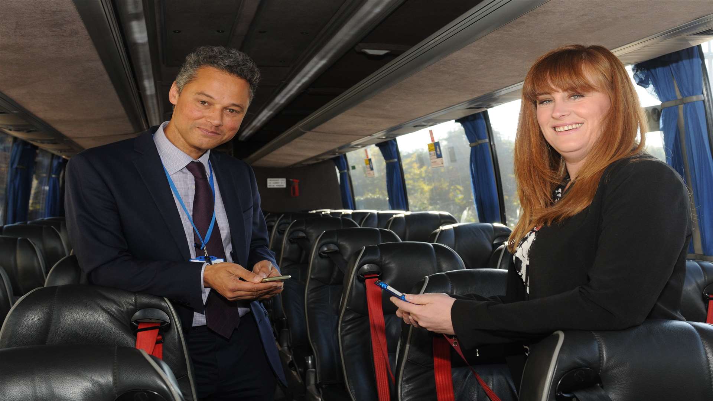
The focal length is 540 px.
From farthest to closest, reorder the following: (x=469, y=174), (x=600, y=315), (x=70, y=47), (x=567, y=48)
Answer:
(x=469, y=174)
(x=70, y=47)
(x=567, y=48)
(x=600, y=315)

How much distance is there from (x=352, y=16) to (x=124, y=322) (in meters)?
4.07

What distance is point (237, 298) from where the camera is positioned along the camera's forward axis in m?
1.84

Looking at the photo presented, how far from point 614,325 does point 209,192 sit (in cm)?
146

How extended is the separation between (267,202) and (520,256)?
16802mm

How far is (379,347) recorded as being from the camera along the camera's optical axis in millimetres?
3020

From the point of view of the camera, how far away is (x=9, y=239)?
15.4 ft

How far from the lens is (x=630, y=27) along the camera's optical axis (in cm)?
354

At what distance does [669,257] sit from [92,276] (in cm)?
174

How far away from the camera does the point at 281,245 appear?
24.9ft

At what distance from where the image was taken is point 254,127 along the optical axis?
13234mm

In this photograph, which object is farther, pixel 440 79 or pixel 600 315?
pixel 440 79

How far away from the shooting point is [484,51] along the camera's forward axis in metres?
4.27

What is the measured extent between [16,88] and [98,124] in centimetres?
259

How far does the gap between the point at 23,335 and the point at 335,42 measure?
16.4 ft

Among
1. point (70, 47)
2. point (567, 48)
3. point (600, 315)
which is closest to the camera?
point (600, 315)

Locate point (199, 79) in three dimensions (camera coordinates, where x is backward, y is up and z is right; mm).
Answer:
(-2018, 453, -588)

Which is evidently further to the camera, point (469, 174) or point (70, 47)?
point (469, 174)

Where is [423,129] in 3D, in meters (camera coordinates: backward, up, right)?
(-9.20, 1.21, 1.14)

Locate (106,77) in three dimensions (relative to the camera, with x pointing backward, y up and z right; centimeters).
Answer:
(-526, 120, -244)

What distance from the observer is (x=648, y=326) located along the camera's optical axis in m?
1.20

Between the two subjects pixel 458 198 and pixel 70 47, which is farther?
pixel 458 198

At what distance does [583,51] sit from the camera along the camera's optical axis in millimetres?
1435
